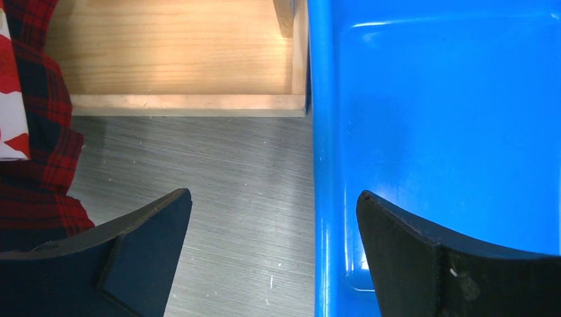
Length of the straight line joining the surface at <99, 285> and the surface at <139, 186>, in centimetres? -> 32.9 cm
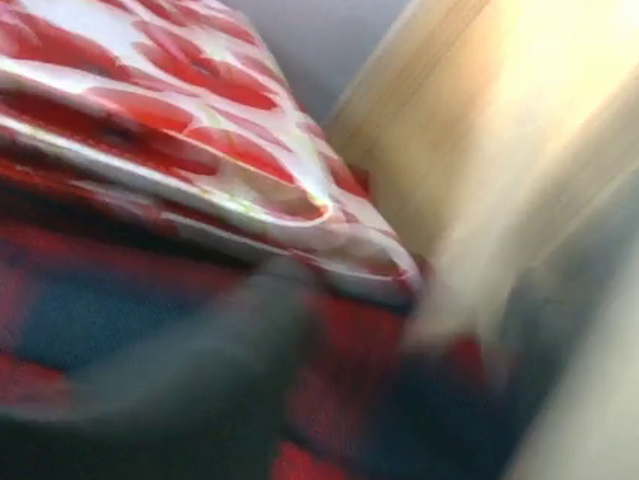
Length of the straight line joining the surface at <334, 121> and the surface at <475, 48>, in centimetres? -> 13.3 cm
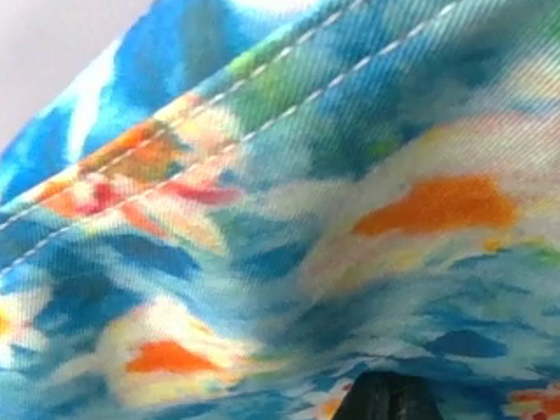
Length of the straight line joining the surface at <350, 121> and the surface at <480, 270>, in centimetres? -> 3.4 cm
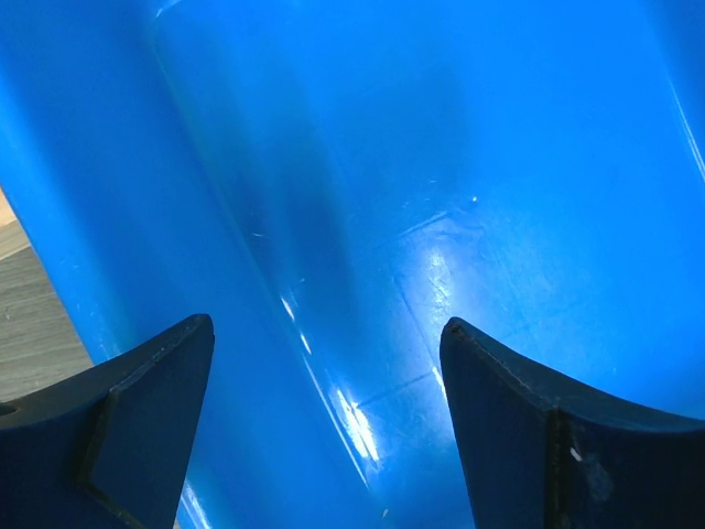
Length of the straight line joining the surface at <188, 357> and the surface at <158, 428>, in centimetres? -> 2.4 cm
